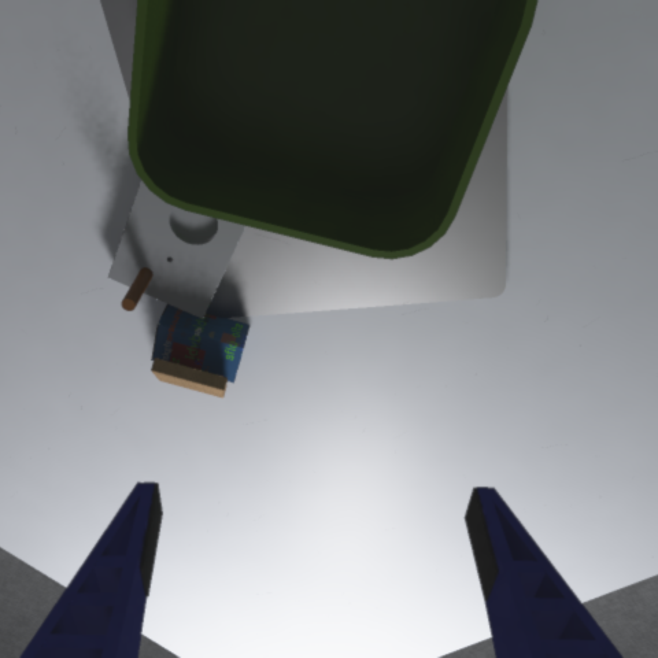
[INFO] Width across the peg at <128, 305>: 0.4 inches
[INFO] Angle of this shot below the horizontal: 55°
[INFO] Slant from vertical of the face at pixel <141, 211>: 90°
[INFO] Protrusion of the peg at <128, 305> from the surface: 1.9 inches
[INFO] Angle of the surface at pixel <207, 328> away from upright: 0°
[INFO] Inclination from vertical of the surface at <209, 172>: 0°
